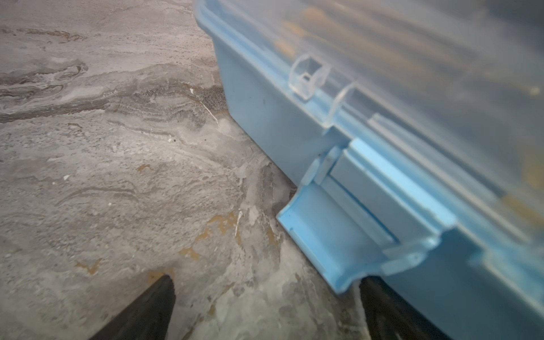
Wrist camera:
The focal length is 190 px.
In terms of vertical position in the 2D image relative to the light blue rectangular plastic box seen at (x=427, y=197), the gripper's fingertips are further down.
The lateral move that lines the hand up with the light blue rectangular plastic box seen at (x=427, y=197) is 48 mm to the right.
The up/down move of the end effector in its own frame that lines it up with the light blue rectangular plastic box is 57 mm up.
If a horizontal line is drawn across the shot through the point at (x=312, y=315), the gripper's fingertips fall above it.
